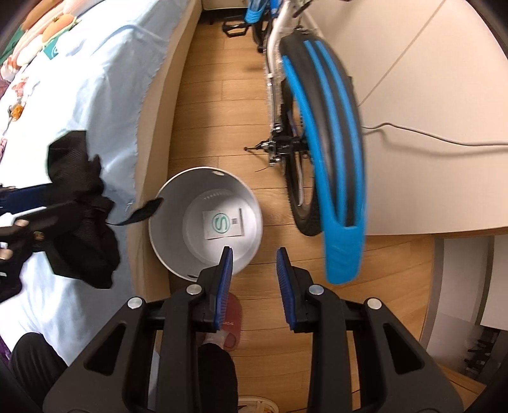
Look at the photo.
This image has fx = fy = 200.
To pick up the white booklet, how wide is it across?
116 mm
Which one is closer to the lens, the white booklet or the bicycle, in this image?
the bicycle
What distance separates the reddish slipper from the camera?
547 mm
